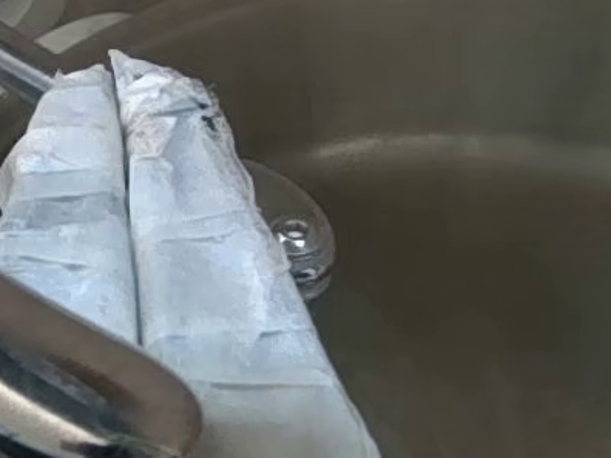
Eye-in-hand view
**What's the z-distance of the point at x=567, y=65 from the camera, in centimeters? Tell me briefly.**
The point at x=567, y=65 lies at roughly 32.9 cm from the camera.

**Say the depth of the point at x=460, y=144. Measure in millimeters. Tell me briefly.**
The distance from the camera to the point at x=460, y=144 is 331 mm.

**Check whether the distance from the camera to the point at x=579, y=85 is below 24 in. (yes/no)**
Yes.

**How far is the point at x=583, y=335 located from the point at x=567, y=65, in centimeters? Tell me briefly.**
The point at x=583, y=335 and the point at x=567, y=65 are 8.2 cm apart.

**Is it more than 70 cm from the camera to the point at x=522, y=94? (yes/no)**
No.

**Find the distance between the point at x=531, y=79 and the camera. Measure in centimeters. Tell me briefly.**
The distance from the camera to the point at x=531, y=79 is 32.9 cm.

